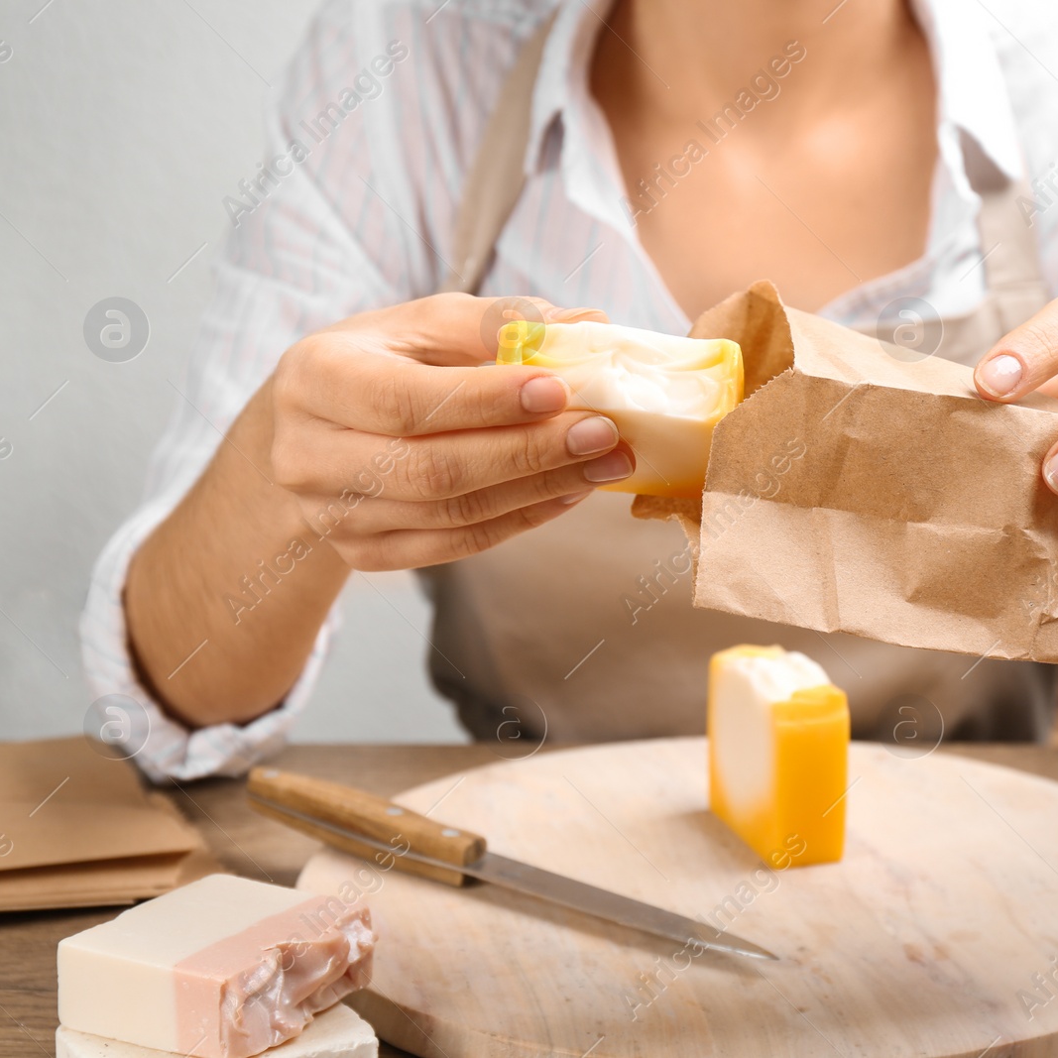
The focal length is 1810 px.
- Estimate depth: the knife. Report lengths in millimetres. No need to be exact. Use a full sentence.
- The distance between the camera and the knife comes out to 528 millimeters.
- The beige apron and the kraft paper bag at (990, 536): which is further from the camera? Use a full sentence.
- Comparing the kraft paper bag at (990, 536) and the beige apron, the more distant object is the beige apron.
